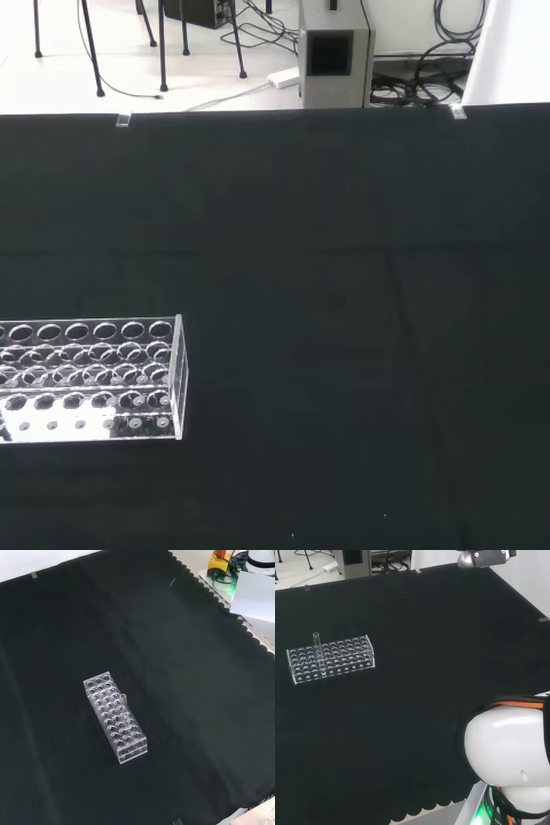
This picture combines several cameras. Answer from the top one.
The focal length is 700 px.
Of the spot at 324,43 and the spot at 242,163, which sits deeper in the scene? the spot at 324,43
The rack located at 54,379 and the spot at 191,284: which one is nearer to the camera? the rack located at 54,379
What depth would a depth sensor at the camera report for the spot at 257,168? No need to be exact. 953mm
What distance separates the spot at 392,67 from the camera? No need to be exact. 2550mm
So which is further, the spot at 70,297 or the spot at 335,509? the spot at 70,297
